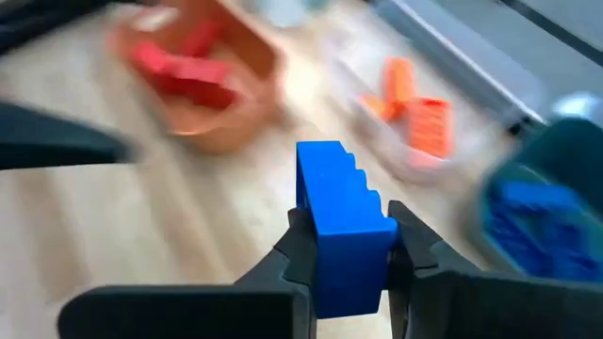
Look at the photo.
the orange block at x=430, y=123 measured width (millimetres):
42
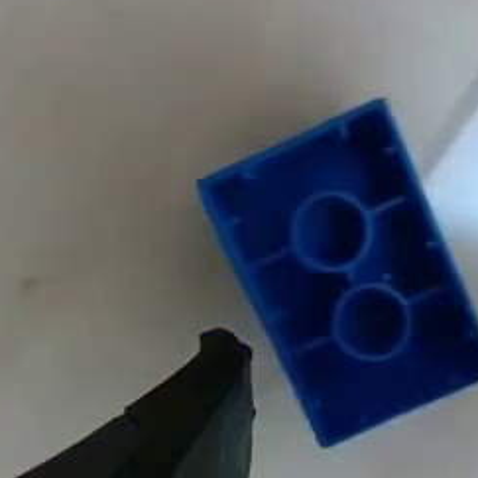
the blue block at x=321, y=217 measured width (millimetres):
31
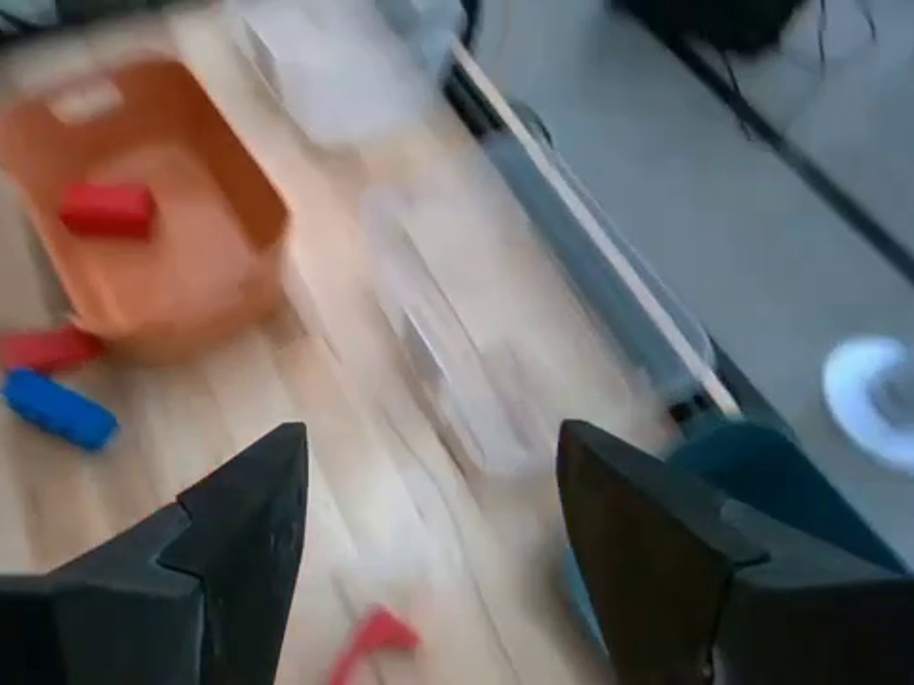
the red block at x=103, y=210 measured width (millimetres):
35
